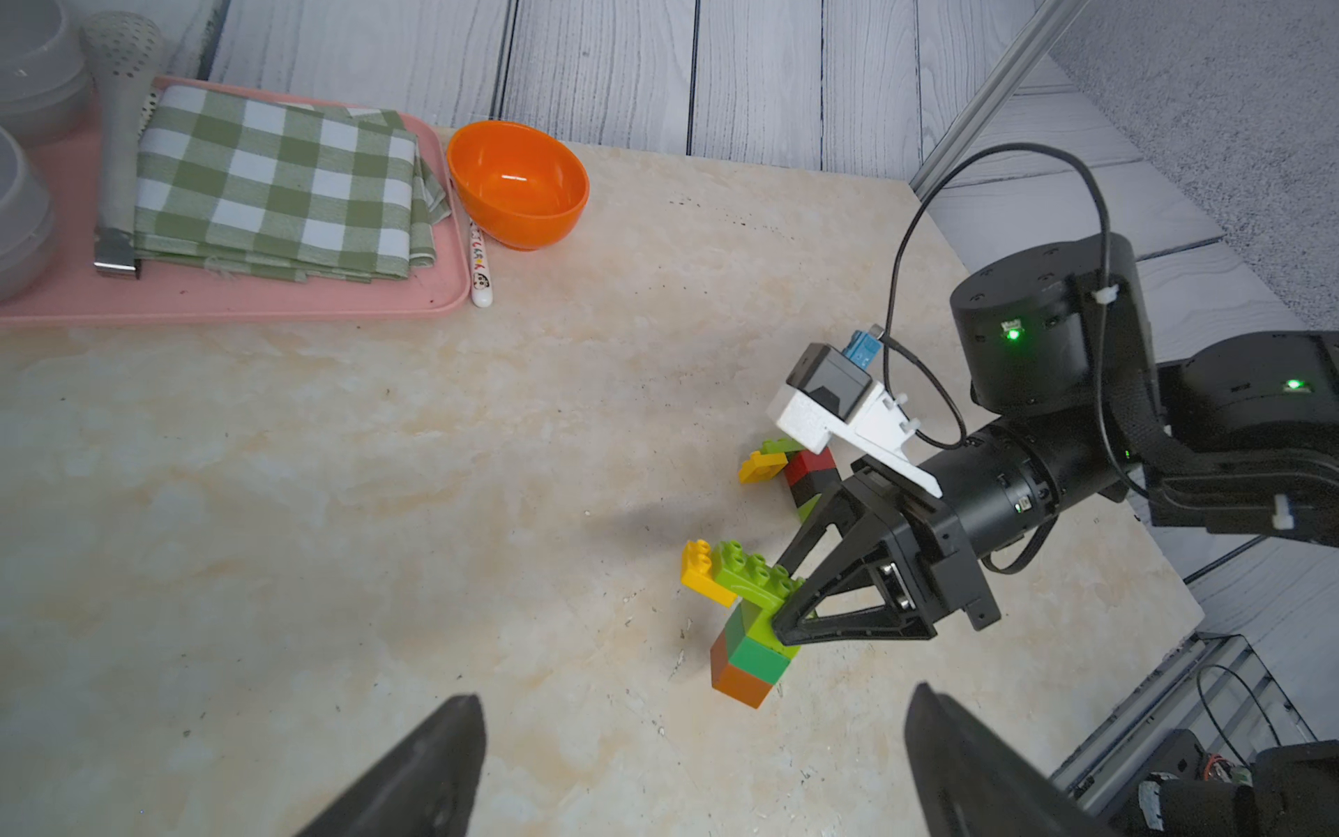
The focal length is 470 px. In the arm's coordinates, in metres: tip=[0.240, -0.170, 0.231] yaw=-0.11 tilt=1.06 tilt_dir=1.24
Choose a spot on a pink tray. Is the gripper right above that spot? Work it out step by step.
Pink tray: pixel (174, 294)
Going straight down, the gripper lands at: (547, 735)
Offset right in the picture ≈ -0.261 m
Offset up in the picture ≈ 0.221 m
Picture right, in the arm's axes = (cos(yaw), sin(yaw)) = (cos(-0.11), sin(-0.11)) = (0.994, -0.110)
Picture up, in the arm's axes = (-sin(yaw), cos(yaw)) = (0.110, 0.994)
Move = offset right × picture right + offset up × picture up = -0.261 × (0.994, -0.110) + 0.221 × (0.110, 0.994) = (-0.235, 0.248) m
Target = tip + move = (0.240, -0.170) + (-0.235, 0.248) = (0.005, 0.078) m
Distance to move = √((-0.235)² + 0.248²) = 0.342 m
Lined up (within 0.02 m)? 0.342 ≥ 0.02, so no
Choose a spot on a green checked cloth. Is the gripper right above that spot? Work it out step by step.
Green checked cloth: pixel (276, 190)
Going straight down, the gripper lands at: (547, 735)
Offset right in the picture ≈ -0.238 m
Offset up in the picture ≈ 0.311 m
Picture right, in the arm's axes = (cos(yaw), sin(yaw)) = (cos(-0.11), sin(-0.11)) = (0.994, -0.110)
Picture up, in the arm's axes = (-sin(yaw), cos(yaw)) = (0.110, 0.994)
Move = offset right × picture right + offset up × picture up = -0.238 × (0.994, -0.110) + 0.311 × (0.110, 0.994) = (-0.202, 0.335) m
Target = tip + move = (0.240, -0.170) + (-0.202, 0.335) = (0.038, 0.165) m
Distance to move = √((-0.202)² + 0.335²) = 0.391 m
Lined up (within 0.02 m)? 0.391 ≥ 0.02, so no
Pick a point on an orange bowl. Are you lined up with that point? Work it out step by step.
Orange bowl: pixel (523, 184)
Going straight down, the gripper lands at: (547, 735)
Offset right in the picture ≈ -0.085 m
Offset up in the picture ≈ 0.399 m
Picture right, in the arm's axes = (cos(yaw), sin(yaw)) = (cos(-0.11), sin(-0.11)) = (0.994, -0.110)
Picture up, in the arm's axes = (-sin(yaw), cos(yaw)) = (0.110, 0.994)
Move = offset right × picture right + offset up × picture up = -0.085 × (0.994, -0.110) + 0.399 × (0.110, 0.994) = (-0.041, 0.406) m
Target = tip + move = (0.240, -0.170) + (-0.041, 0.406) = (0.199, 0.236) m
Distance to move = √((-0.041)² + 0.406²) = 0.408 m
Lined up (within 0.02 m)? 0.408 ≥ 0.02, so no
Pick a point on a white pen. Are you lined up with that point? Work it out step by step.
White pen: pixel (481, 283)
Going straight down, the gripper lands at: (547, 735)
Offset right in the picture ≈ -0.098 m
Offset up in the picture ≈ 0.291 m
Picture right, in the arm's axes = (cos(yaw), sin(yaw)) = (cos(-0.11), sin(-0.11)) = (0.994, -0.110)
Picture up, in the arm's axes = (-sin(yaw), cos(yaw)) = (0.110, 0.994)
Move = offset right × picture right + offset up × picture up = -0.098 × (0.994, -0.110) + 0.291 × (0.110, 0.994) = (-0.065, 0.300) m
Target = tip + move = (0.240, -0.170) + (-0.065, 0.300) = (0.175, 0.130) m
Distance to move = √((-0.065)² + 0.300²) = 0.307 m
Lined up (within 0.02 m)? 0.307 ≥ 0.02, so no
